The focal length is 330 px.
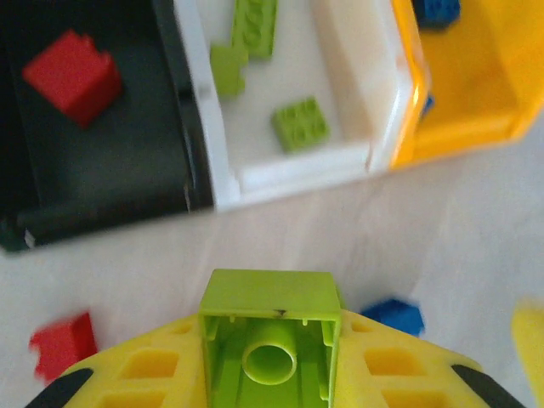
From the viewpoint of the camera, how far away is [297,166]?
8.21 inches

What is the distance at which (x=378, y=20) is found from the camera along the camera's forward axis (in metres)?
0.191

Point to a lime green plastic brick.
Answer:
(270, 310)

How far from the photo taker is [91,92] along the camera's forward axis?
0.202m

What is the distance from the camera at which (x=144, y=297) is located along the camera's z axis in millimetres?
226

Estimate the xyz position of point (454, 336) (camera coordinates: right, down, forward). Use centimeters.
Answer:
(15.2, 10.6, 26.7)

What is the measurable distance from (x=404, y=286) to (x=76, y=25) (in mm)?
308

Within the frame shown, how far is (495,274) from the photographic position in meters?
0.279

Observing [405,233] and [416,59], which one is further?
[405,233]

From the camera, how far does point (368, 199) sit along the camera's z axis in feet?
0.860

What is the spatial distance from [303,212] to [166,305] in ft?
0.385

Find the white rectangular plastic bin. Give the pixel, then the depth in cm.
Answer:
(297, 167), 20.9 cm

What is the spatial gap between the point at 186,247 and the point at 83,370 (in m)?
0.173

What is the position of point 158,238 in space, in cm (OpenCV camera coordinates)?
(-7.5, 2.3, 23.1)

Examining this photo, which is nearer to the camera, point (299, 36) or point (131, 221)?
point (131, 221)

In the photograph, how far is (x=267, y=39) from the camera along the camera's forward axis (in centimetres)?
24.4

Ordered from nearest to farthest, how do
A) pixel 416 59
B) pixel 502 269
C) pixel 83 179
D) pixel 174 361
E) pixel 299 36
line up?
pixel 174 361 < pixel 416 59 < pixel 83 179 < pixel 299 36 < pixel 502 269

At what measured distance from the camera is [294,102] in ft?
0.766

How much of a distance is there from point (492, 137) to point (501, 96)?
0.117 ft
